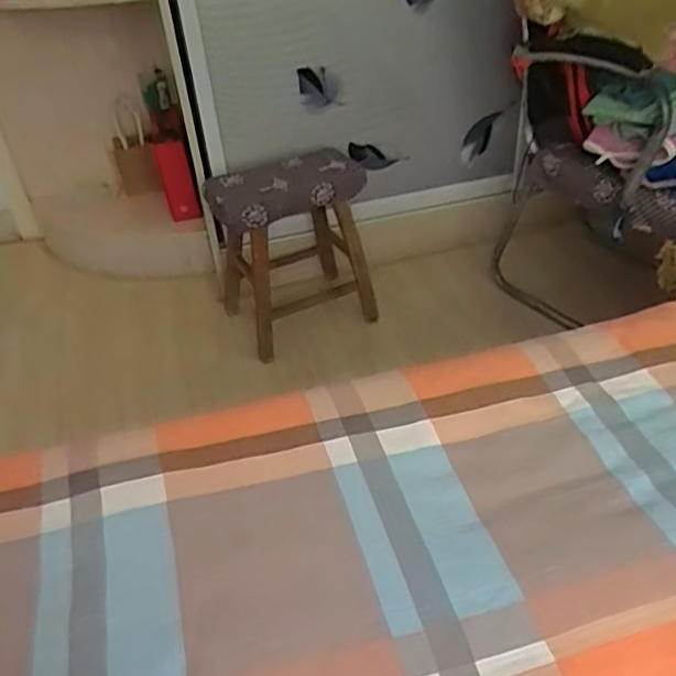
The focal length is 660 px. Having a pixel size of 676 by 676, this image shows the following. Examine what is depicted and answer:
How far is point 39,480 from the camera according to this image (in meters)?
0.723

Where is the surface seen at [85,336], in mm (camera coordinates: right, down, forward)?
(-721, -5, 1895)

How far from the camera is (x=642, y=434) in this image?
2.461 feet

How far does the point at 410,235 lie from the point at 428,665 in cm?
140.4

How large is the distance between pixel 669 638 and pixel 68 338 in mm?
1700

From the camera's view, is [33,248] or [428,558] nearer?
[428,558]

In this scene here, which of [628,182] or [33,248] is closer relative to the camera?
[628,182]

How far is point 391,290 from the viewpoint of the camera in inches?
74.71

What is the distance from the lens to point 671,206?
4.154 ft

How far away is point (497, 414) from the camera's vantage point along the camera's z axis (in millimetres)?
783

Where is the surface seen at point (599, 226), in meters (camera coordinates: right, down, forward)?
(0.714, -0.305, 1.813)

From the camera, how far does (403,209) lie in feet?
5.975

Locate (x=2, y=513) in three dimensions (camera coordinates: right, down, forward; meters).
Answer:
(-0.351, 0.184, 0.696)

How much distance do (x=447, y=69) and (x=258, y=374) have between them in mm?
895

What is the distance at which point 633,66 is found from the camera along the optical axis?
3.808 feet

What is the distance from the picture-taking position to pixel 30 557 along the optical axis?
0.662 meters

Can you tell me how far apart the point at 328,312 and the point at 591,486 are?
99.4 centimetres

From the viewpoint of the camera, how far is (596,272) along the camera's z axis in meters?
1.834

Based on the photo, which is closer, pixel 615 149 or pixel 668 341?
pixel 668 341

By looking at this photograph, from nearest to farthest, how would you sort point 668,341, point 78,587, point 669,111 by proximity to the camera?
point 78,587, point 668,341, point 669,111

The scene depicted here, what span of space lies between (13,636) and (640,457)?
66.3 centimetres

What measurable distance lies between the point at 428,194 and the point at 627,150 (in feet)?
2.158

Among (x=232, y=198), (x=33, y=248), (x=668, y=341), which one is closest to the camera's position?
(x=668, y=341)
